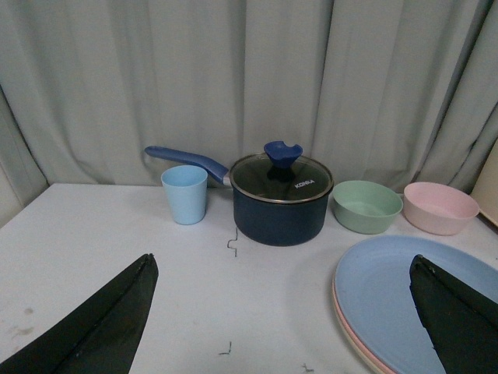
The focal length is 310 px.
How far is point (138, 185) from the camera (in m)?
0.66
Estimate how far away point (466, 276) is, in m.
0.42
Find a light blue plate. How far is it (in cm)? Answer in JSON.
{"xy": [372, 272], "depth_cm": 44.2}
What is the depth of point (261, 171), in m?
0.52
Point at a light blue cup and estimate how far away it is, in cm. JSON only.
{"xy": [187, 200], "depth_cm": 51.1}
